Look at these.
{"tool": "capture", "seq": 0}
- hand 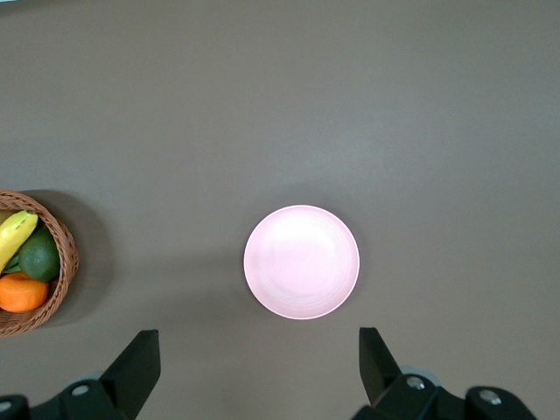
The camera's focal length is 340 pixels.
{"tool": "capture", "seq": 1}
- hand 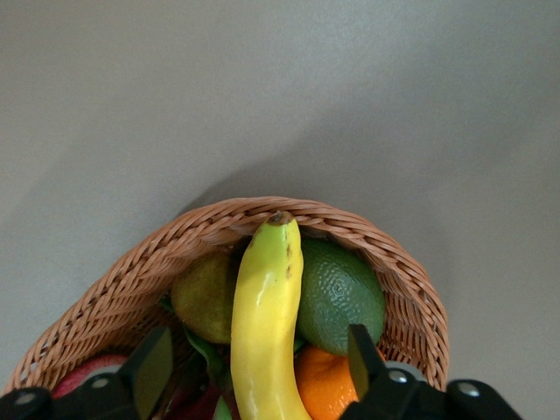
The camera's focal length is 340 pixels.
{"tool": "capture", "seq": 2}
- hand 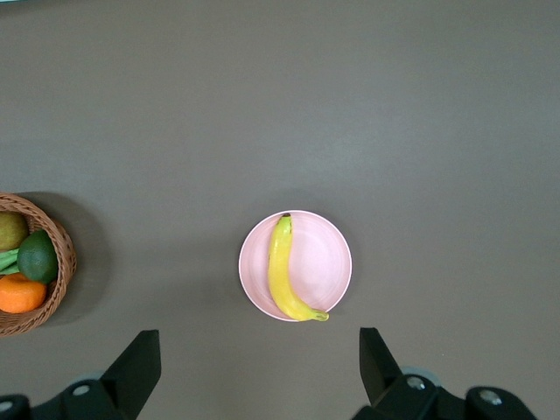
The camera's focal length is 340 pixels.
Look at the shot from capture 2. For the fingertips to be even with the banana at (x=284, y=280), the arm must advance 418 mm.
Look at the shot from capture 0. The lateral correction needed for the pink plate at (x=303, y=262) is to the right.
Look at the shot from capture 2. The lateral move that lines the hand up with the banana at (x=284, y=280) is 19 mm to the right.
